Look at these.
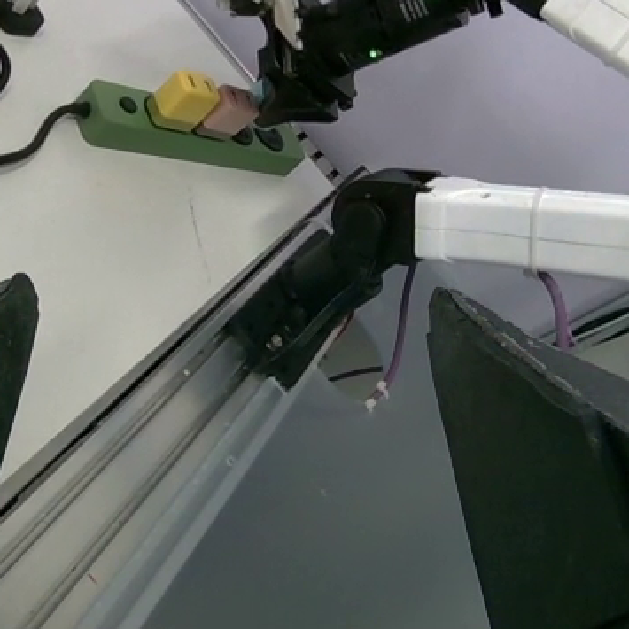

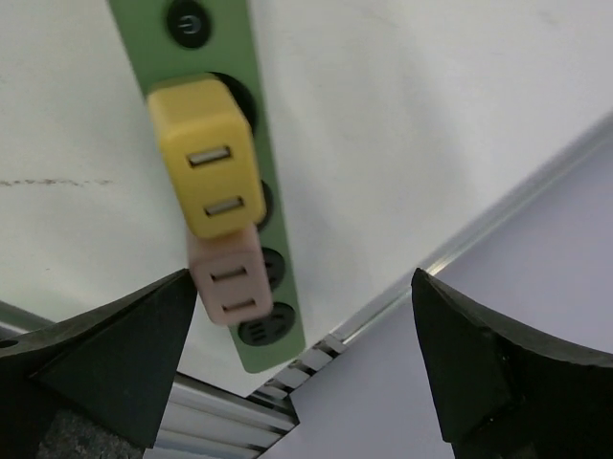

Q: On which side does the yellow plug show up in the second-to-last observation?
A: left
